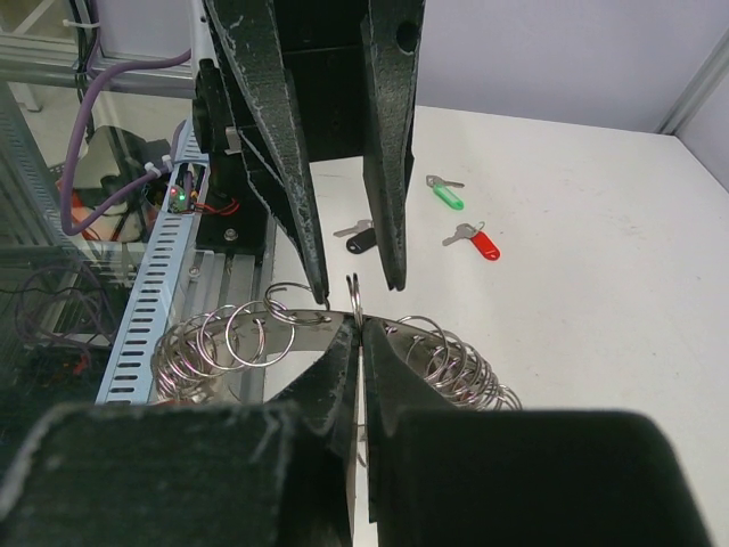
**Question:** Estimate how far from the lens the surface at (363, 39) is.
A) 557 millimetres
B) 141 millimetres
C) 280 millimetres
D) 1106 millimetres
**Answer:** B

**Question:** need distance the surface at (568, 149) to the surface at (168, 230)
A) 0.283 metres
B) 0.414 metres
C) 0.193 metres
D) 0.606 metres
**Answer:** D

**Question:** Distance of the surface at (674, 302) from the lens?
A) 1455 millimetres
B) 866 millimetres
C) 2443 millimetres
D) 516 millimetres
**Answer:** D

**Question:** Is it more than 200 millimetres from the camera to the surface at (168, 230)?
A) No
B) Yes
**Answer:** B

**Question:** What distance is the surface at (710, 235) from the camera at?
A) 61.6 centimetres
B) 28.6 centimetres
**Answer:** A

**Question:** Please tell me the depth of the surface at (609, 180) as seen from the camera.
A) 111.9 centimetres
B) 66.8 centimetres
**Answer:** B

